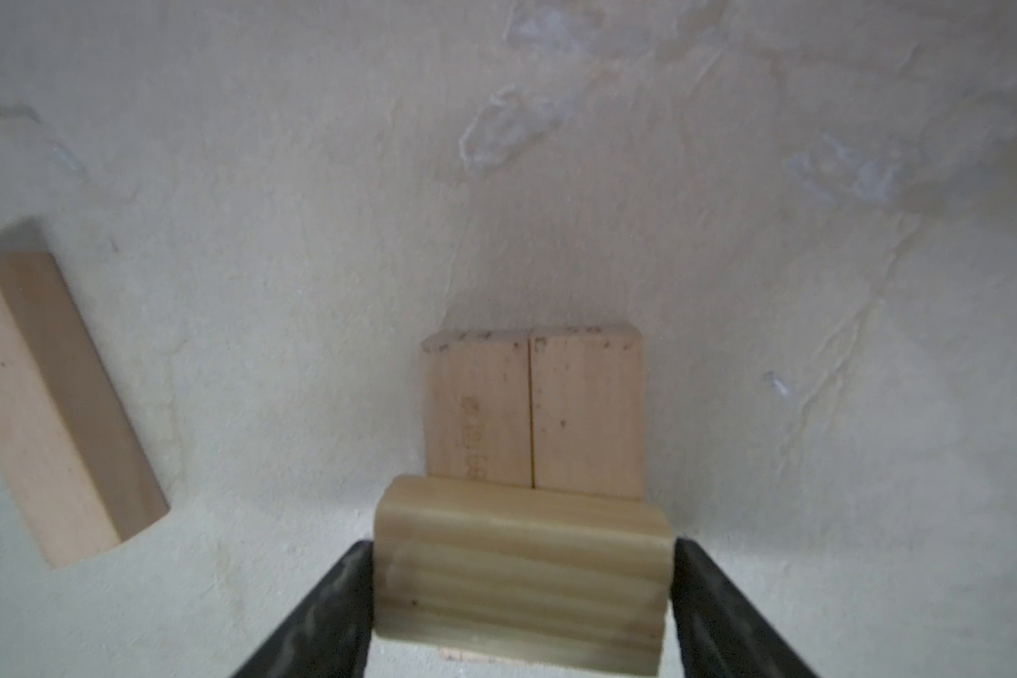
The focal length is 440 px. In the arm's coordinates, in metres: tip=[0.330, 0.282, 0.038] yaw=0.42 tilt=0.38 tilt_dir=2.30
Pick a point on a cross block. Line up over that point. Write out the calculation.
Cross block: at (520, 586)
Going straight down, the gripper lands at: (520, 572)
Offset right in the image ≈ 0.001 m
Offset up in the image ≈ 0.002 m
Image right, in the arm's axes = (cos(yaw), sin(yaw)) = (cos(0.42), sin(0.42)) = (0.913, 0.408)
Image up, in the arm's axes = (-sin(yaw), cos(yaw)) = (-0.408, 0.913)
Move = offset right × image right + offset up × image up = 0.001 × (0.913, 0.408) + 0.002 × (-0.408, 0.913) = (0.000, 0.002) m
Goal = tip + move = (0.330, 0.282) + (0.000, 0.002) = (0.330, 0.284) m
Distance to move = √(0.000² + 0.002²) = 0.002 m
Lined up already (within 0.02 m)? 0.002 < 0.02, so yes
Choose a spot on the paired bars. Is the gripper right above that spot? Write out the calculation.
Paired bars: at (533, 411)
Going straight down, the gripper lands at: (520, 572)
Offset right in the image ≈ 0.002 m
Offset up in the image ≈ 0.031 m
Image right, in the arm's axes = (cos(yaw), sin(yaw)) = (cos(0.42), sin(0.42)) = (0.913, 0.408)
Image up, in the arm's axes = (-sin(yaw), cos(yaw)) = (-0.408, 0.913)
Move = offset right × image right + offset up × image up = 0.002 × (0.913, 0.408) + 0.031 × (-0.408, 0.913) = (-0.011, 0.029) m
Goal = tip + move = (0.330, 0.282) + (-0.011, 0.029) = (0.319, 0.311) m
Distance to move = √((-0.011)² + 0.029²) = 0.031 m
Lined up (within 0.02 m)? 0.031 ≥ 0.02, so no
